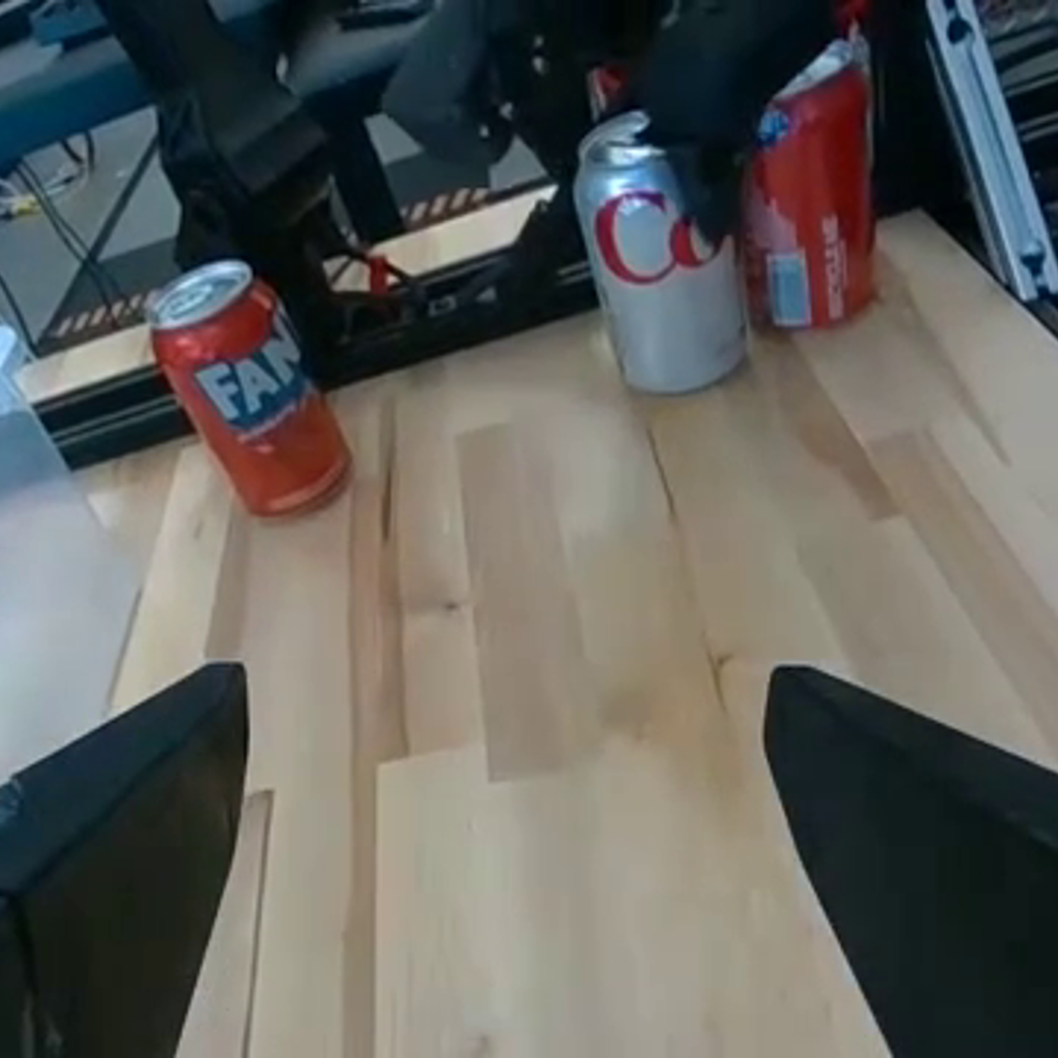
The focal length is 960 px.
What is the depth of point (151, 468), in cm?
58.7
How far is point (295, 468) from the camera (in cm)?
48.1
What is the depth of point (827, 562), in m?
0.368
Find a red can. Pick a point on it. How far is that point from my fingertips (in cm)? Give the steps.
Where the fingertips would meet: pixel (513, 705), depth ~ 11.0 cm
Red can: pixel (230, 365), depth ~ 43.8 cm
Ahead = object depth - fingertip depth = 43.8 - 11.0 = 32.8 cm
Right of the fingertips ~ -10.0 cm
Down from the fingertips ~ -9.9 cm
Straight-line distance = sqrt(ahead**2 + right**2 + down**2) = sqrt(32.8**2 + (-10.0)**2 + (-9.9)**2) = 35.7 cm
